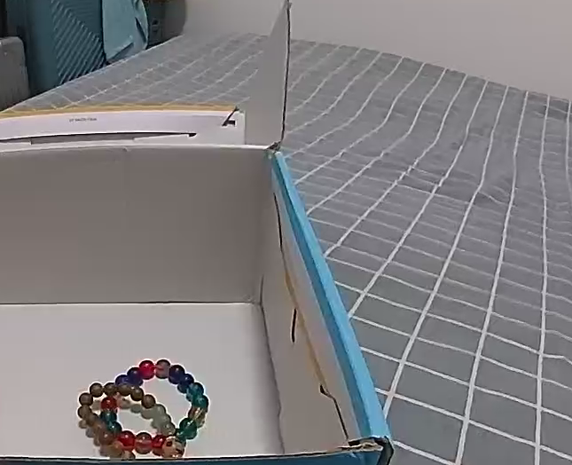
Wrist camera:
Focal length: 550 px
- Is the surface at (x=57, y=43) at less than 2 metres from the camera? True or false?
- True.
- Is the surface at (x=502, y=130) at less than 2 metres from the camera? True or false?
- True.
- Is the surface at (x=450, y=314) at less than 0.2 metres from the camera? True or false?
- False.
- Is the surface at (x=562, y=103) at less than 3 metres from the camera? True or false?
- True.
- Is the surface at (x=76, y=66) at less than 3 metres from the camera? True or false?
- True.
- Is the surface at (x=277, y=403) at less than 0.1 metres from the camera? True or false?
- False.
